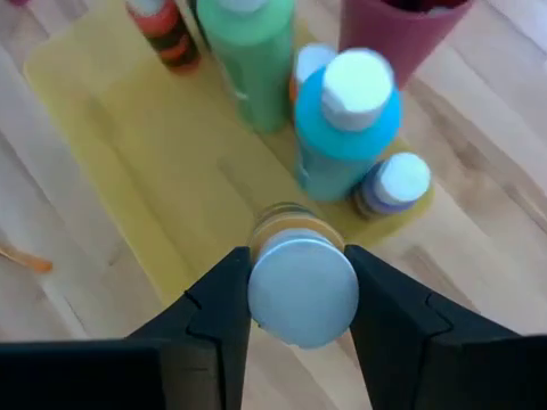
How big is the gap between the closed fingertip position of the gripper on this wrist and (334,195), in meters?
0.168

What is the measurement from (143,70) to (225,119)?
9.0cm

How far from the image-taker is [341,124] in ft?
0.522

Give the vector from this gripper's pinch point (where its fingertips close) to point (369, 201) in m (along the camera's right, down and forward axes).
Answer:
(0.051, -0.020, 0.126)

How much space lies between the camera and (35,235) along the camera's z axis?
1.039 feet

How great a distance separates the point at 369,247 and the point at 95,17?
0.324m

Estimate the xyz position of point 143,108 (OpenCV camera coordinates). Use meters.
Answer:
(-0.115, -0.085, 0.326)

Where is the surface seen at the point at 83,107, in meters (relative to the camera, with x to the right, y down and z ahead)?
(-0.170, -0.087, 0.328)

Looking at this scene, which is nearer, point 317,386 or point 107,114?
point 317,386

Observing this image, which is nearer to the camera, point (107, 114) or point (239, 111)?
point (239, 111)

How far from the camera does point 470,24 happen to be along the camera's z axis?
318mm

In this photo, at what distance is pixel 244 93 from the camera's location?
245mm

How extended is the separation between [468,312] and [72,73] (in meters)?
0.371

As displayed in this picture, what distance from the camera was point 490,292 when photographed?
0.288m

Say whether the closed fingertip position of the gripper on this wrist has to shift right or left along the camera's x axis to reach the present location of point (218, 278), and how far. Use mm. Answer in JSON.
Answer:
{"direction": "left", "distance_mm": 22}

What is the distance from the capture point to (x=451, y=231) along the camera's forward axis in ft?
0.971

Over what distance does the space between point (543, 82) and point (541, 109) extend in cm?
2.4

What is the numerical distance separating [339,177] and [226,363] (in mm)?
156

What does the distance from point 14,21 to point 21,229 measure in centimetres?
20.1

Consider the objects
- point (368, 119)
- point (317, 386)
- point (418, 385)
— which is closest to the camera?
point (418, 385)

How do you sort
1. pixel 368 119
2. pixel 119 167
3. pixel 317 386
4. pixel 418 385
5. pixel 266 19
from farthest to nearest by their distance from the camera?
pixel 119 167
pixel 317 386
pixel 266 19
pixel 368 119
pixel 418 385

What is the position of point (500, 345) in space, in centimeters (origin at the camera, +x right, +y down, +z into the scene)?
(2.9, 1.8, 4.8)

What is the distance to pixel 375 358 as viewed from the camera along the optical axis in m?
0.085

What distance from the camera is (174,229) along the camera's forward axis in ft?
1.015

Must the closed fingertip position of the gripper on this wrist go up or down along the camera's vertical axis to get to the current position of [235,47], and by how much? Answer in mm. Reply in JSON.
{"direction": "up", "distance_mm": 98}

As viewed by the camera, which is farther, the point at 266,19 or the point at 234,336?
the point at 266,19

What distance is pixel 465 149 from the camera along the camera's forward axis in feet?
0.997
